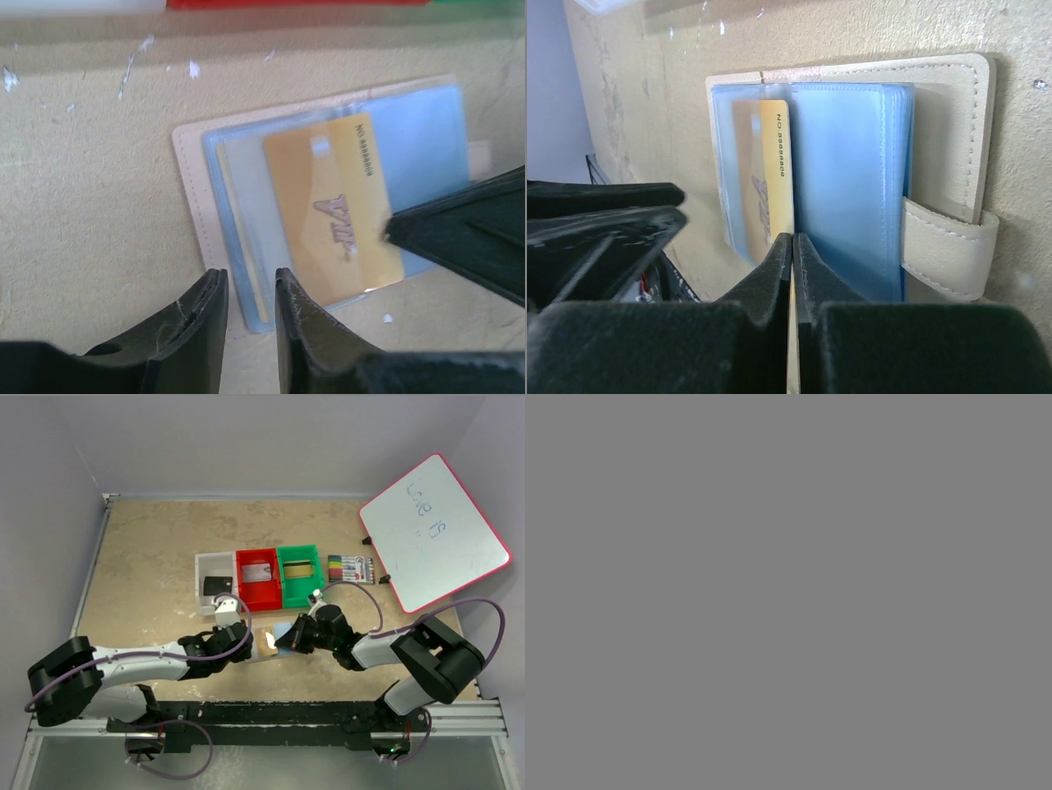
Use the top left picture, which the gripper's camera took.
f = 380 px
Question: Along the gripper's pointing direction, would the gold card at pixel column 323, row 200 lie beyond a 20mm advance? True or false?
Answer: true

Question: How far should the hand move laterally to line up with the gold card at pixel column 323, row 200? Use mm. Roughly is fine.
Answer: right 33mm

